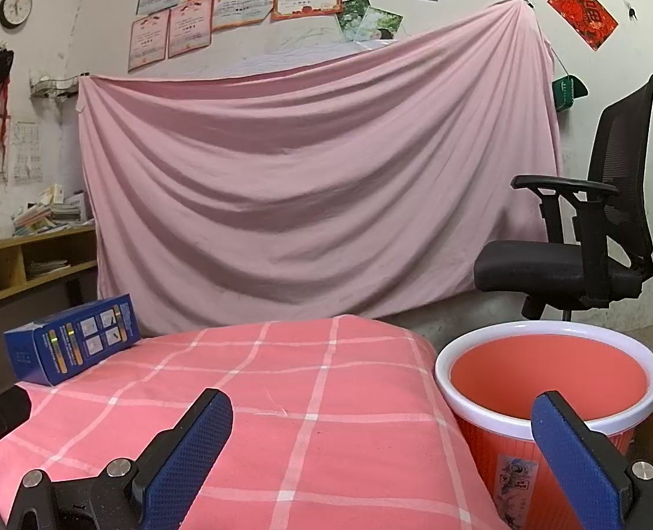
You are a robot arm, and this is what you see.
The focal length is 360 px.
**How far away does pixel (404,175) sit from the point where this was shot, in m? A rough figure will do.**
It's about 1.18 m away.

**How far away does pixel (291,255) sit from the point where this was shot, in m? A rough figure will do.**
It's about 1.23 m away.

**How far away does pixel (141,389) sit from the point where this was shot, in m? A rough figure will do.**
It's about 0.33 m away.

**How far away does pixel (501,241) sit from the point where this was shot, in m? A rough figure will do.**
It's about 1.11 m away.

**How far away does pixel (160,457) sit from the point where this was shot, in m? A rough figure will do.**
It's about 0.07 m away.

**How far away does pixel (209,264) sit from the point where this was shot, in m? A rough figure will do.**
It's about 1.23 m away.

